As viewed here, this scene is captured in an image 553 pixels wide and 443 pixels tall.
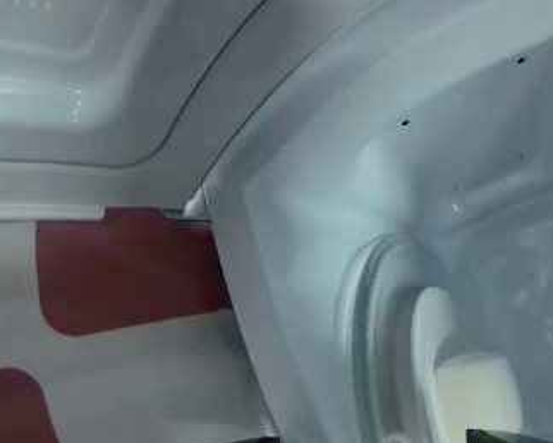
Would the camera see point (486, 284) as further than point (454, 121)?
Yes

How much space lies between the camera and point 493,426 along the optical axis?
7.4 centimetres

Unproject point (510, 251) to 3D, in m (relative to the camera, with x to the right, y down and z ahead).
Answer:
(0.243, 0.015, 0.203)

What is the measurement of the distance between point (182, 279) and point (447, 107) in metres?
0.149

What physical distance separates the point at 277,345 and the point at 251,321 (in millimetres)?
15

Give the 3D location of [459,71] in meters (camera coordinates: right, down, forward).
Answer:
(0.053, -0.054, 0.071)

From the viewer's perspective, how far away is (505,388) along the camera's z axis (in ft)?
0.274

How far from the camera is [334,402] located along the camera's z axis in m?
0.075

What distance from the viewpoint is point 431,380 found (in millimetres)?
97

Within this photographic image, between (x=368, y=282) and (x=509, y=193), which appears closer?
(x=368, y=282)

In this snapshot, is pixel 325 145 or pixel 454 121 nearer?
pixel 325 145

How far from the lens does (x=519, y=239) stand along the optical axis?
197 mm

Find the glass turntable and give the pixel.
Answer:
(371, 428)

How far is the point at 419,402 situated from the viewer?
0.086 metres

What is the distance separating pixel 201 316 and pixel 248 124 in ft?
0.265

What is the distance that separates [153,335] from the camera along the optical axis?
10.1 cm

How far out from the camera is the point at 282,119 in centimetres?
9.0

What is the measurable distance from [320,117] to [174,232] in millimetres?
84
